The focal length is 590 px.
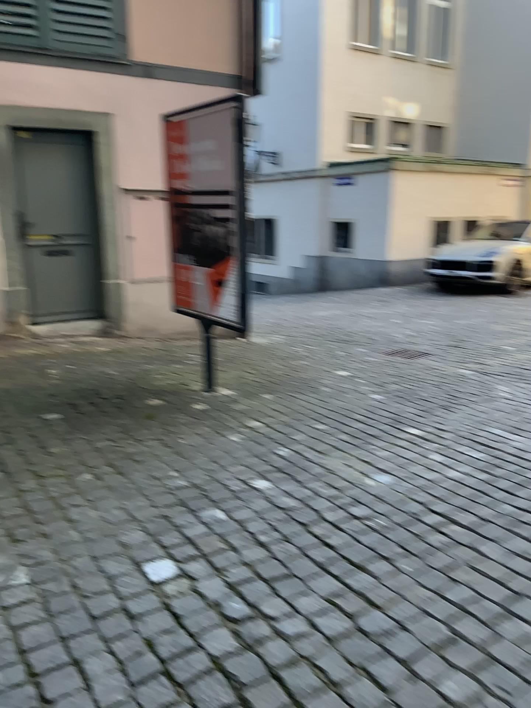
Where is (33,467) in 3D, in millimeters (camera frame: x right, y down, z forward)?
(-1085, 569, 2754)

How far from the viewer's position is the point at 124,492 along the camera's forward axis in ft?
8.33

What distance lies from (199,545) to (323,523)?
1.71 feet

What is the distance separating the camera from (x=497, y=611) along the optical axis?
184 centimetres

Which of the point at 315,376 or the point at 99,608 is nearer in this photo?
the point at 99,608

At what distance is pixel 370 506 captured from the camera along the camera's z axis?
252cm

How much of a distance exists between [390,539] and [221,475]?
0.85m

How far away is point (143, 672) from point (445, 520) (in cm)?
138

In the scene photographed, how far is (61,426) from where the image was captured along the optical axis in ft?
10.9

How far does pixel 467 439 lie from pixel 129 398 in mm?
2112

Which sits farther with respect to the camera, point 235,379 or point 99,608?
point 235,379

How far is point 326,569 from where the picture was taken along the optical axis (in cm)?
204

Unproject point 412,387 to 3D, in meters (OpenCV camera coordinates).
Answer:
(1.12, 0.31, 4.46)

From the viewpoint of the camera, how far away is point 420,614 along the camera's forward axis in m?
1.82

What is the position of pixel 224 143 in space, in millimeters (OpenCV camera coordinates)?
(-283, -1420, 4117)

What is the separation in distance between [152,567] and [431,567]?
978mm

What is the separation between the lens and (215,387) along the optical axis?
4227 millimetres

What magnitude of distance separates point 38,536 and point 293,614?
100cm

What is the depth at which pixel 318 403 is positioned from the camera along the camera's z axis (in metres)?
3.96

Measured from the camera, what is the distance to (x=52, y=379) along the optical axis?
4242 millimetres
